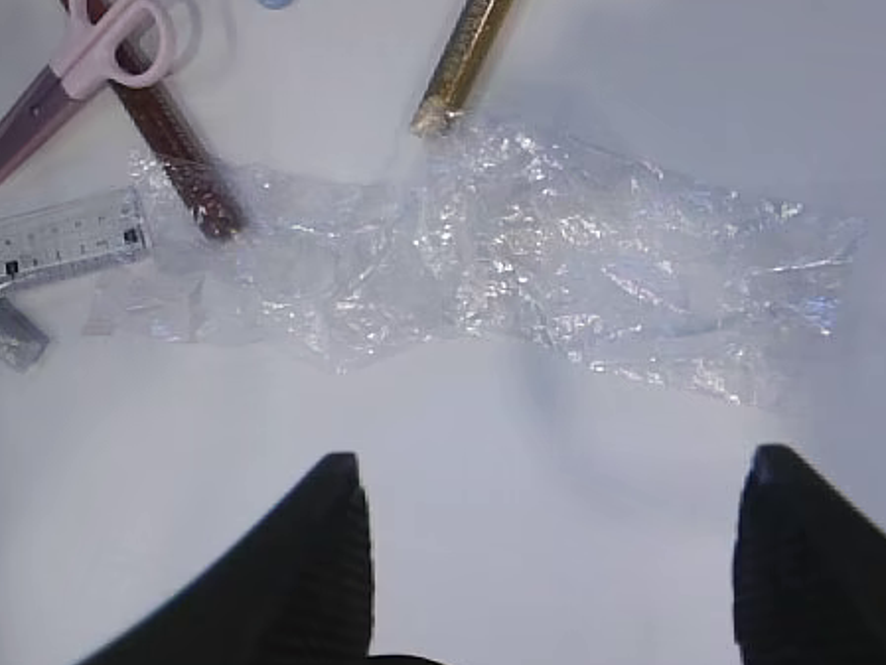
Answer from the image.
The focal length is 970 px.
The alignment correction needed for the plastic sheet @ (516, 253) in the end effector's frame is 0.008 m to the left and 0.067 m down.
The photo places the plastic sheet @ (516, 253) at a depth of 0.357 m.
